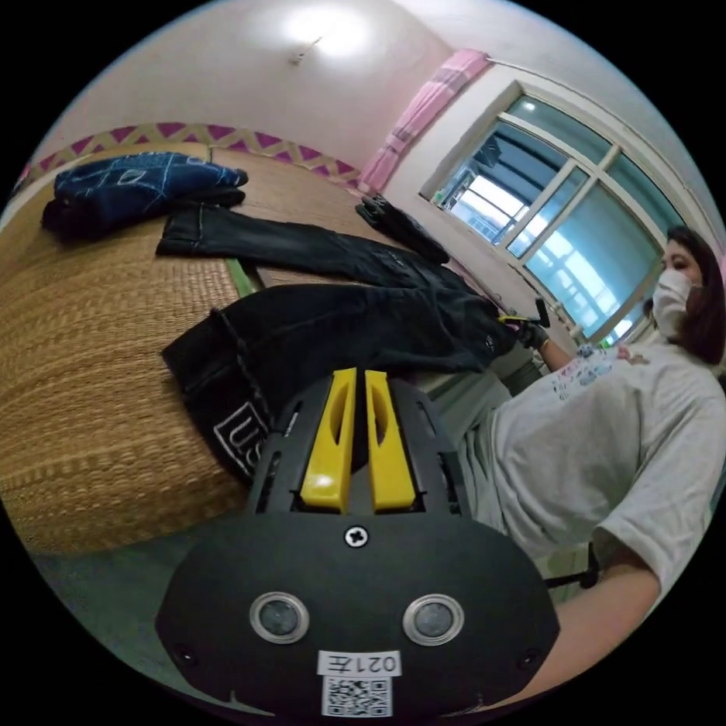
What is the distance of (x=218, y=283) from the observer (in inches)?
8.28

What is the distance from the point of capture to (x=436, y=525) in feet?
0.157

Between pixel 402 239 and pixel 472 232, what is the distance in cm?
106.2

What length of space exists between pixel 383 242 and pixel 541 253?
1.456 meters

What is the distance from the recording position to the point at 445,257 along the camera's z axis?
86.6 cm

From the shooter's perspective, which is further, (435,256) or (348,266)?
(435,256)

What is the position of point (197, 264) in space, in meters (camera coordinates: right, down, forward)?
(-0.202, -0.121, 0.205)

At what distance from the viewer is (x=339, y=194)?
98.8cm

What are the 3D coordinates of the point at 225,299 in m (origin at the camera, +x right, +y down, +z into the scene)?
(-0.148, -0.069, 0.203)

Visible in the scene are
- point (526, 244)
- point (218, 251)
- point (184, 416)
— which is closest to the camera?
point (184, 416)

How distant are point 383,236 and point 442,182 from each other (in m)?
1.520

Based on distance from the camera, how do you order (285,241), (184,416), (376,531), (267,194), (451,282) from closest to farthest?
(376,531) < (184,416) < (285,241) < (267,194) < (451,282)

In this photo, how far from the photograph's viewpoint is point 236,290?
21.9 centimetres

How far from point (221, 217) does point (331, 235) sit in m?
0.249

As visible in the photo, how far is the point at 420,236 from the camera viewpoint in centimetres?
76.6

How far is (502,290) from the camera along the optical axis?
1.351 meters

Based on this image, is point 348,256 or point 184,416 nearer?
point 184,416

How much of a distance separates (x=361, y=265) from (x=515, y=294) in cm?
144.3

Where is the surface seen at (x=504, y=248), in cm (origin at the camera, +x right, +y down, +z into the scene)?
(108.1, -88.3, 132.7)

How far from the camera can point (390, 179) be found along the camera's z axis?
167.9 cm

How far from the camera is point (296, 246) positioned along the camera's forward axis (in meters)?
0.336

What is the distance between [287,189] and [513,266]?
5.105ft

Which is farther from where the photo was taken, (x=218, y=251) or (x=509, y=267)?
(x=509, y=267)
